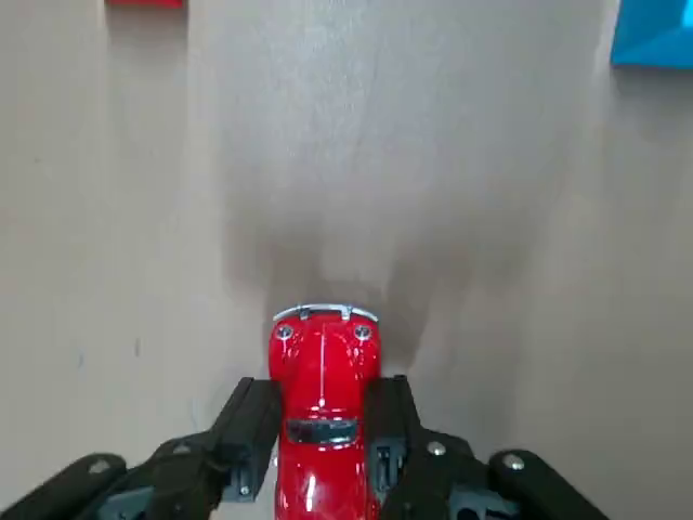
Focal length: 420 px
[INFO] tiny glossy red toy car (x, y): (322, 400)
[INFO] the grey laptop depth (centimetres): not in the image
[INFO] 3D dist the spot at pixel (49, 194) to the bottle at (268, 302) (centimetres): no bottle visible
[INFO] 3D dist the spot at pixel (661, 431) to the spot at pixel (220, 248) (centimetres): 21.1
